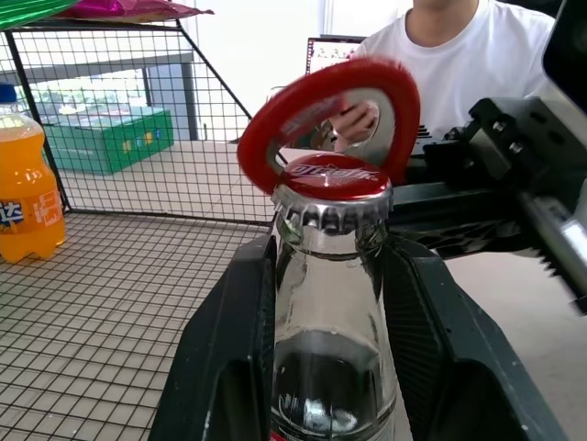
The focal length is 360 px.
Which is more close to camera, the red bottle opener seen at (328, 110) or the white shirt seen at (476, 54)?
the red bottle opener

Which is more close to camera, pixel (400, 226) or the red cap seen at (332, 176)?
the red cap seen at (332, 176)

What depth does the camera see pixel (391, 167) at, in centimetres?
9.6 centimetres

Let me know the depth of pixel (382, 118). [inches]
3.4 inches

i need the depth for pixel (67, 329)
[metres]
0.273 metres

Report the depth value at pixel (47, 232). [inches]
13.7 inches

